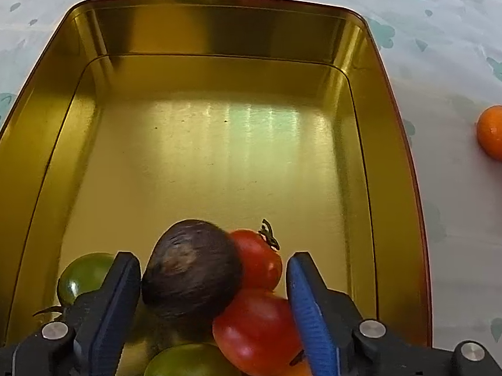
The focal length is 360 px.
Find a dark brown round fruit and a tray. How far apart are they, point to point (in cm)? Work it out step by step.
Dark brown round fruit: pixel (191, 279), depth ≈ 11.0 cm
Tray: pixel (226, 111), depth ≈ 20.6 cm
Gap in the image plane ≈ 7.0 cm
Depth gap = 20.6 − 11.0 = 9.6 cm
Straight-line distance = √(gap in the image plane² + depth gap²) = √(7.0² + 9.6²) = 11.9 cm
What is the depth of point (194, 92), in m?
0.213
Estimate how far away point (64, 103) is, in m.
0.200
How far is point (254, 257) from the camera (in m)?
0.134
